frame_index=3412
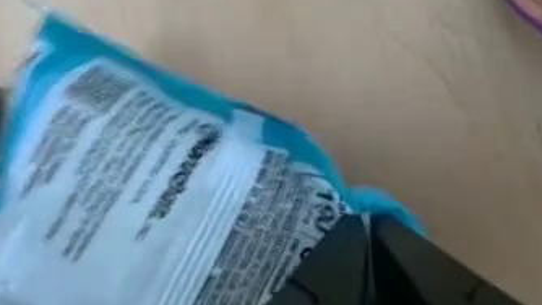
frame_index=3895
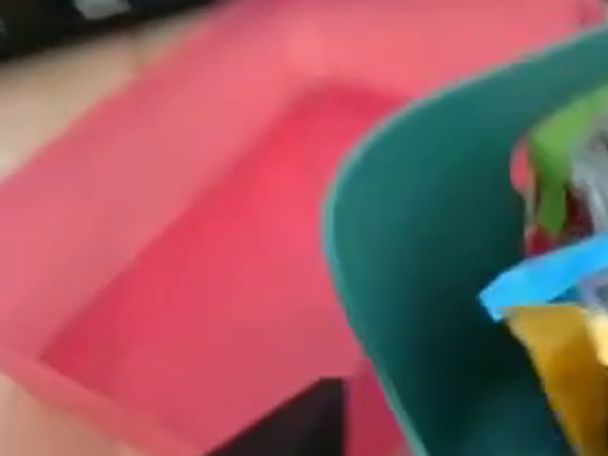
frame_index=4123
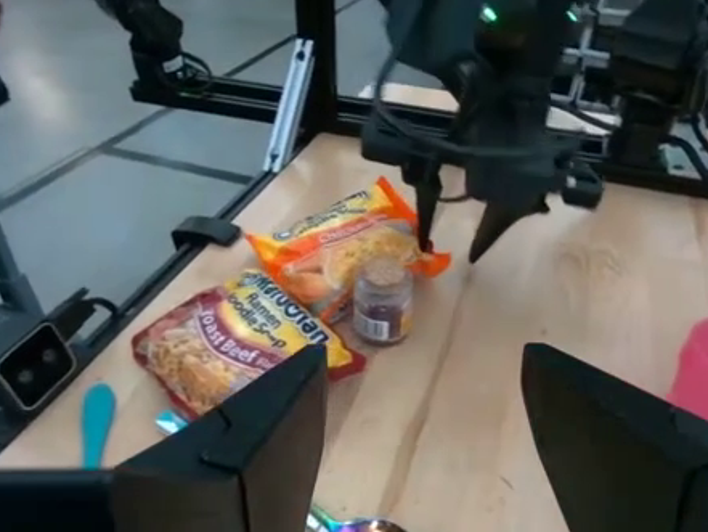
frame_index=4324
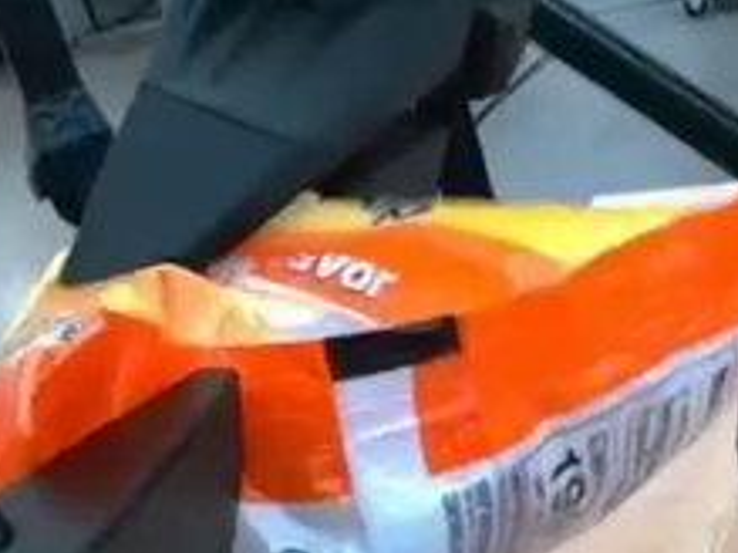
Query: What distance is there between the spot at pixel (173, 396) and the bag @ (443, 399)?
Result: Approx. 2.8 centimetres
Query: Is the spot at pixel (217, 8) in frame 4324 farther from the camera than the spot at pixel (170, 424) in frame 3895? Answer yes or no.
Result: No
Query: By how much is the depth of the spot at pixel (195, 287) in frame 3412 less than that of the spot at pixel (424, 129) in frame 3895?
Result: 7.5 centimetres
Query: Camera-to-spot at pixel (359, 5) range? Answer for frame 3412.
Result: Approx. 11.4 centimetres
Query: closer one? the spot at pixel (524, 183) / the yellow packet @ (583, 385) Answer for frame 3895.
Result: The yellow packet @ (583, 385)
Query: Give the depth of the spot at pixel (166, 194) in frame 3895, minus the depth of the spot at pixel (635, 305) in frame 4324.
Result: 24.3 centimetres
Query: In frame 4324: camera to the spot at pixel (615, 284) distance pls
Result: Approx. 11.4 centimetres
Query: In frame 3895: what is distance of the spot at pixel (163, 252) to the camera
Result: Approx. 34.8 centimetres
